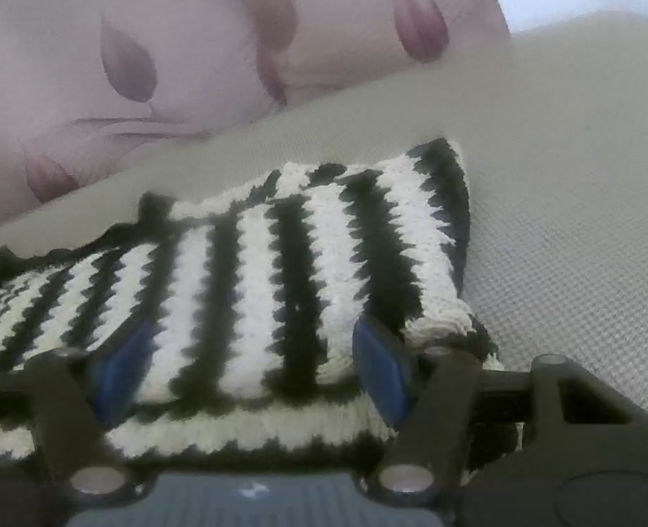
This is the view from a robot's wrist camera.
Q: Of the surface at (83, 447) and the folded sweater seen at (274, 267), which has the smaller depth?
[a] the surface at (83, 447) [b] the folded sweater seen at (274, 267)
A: [a]
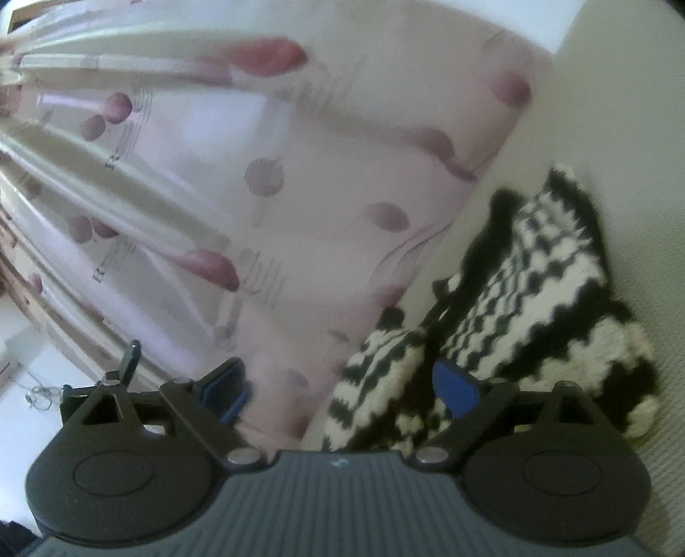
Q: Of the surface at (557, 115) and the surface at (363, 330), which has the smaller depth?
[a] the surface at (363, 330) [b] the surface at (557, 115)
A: [b]
